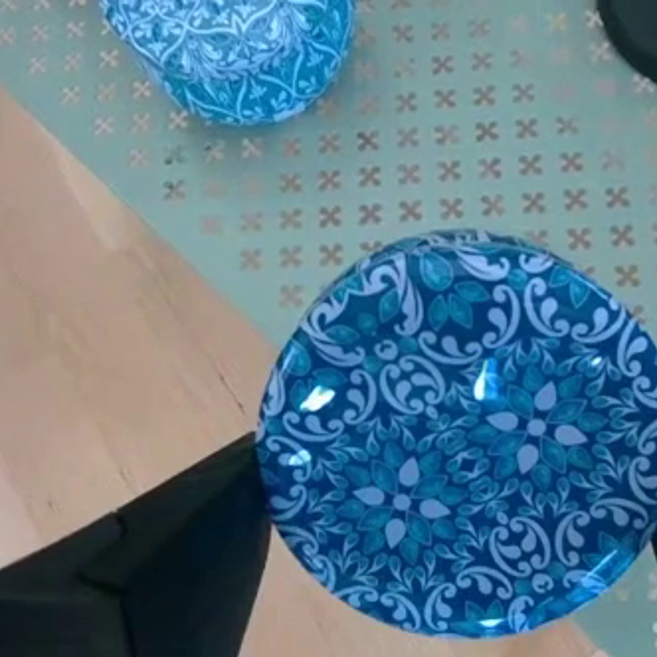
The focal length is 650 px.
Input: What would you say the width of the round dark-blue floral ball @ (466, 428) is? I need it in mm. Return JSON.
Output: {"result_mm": 59}
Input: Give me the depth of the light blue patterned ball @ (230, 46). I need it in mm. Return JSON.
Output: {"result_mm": 160}
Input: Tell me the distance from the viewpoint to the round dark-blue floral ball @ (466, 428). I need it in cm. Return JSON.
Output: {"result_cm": 9.0}
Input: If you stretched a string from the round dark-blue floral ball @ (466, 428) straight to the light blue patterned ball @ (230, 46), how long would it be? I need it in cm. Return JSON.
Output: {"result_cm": 12.3}
